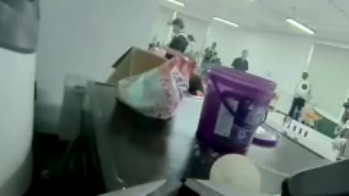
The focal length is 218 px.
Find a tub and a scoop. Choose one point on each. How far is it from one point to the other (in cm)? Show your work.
Tub: at (232, 107), depth ≈ 44.3 cm
Scoop: at (235, 172), depth ≈ 18.2 cm
Difference across the image ≈ 6.3 cm
Depth difference = 44.3 - 18.2 = 26.1 cm
Distance = sqrt(difference across the image^2 + depth difference^2) = sqrt(6.3^2 + 26.1^2) = 26.8 cm
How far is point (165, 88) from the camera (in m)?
0.534
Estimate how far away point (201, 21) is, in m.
5.476
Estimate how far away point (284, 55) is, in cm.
509.0
